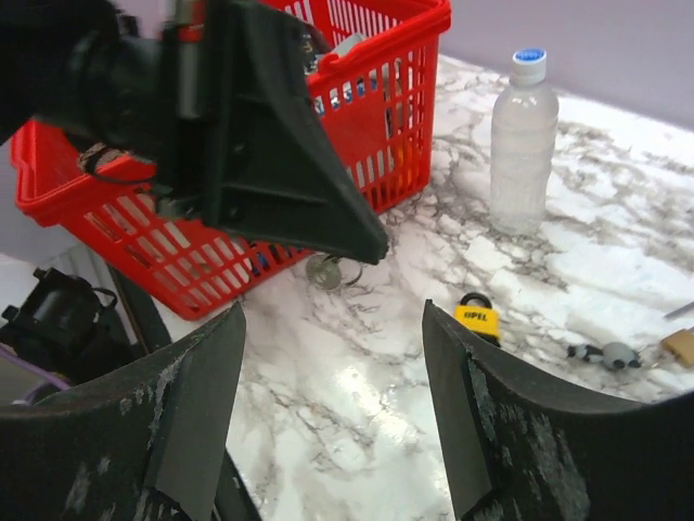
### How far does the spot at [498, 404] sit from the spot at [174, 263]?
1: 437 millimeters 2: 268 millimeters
1: 437 millimeters

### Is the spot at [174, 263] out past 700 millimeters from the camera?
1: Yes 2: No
2: No

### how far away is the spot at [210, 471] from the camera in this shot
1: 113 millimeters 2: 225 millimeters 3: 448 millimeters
1: 113 millimeters

